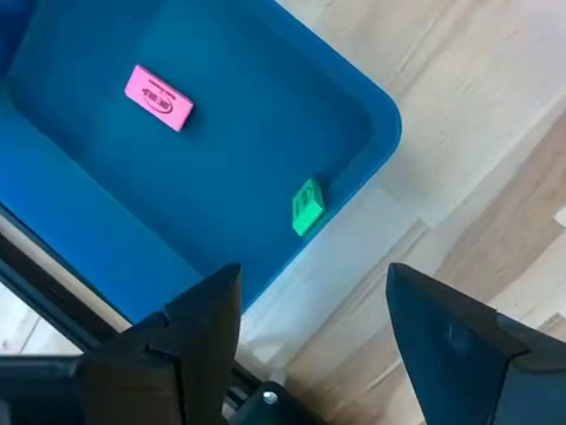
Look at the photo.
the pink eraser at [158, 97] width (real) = 0.022 m
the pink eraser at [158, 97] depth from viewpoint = 0.248 m
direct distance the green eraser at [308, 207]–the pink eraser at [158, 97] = 0.126 m
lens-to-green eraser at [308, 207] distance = 0.208 m
